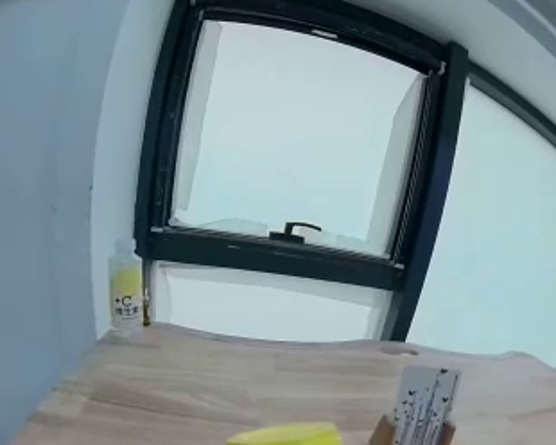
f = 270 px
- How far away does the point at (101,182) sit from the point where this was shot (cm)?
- 54.3 cm
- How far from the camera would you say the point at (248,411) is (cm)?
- 31.1 cm
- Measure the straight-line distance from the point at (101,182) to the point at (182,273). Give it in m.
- 0.405 m
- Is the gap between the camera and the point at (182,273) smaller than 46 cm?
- No
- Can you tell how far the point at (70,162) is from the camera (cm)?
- 50.1 cm
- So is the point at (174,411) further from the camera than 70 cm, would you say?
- No
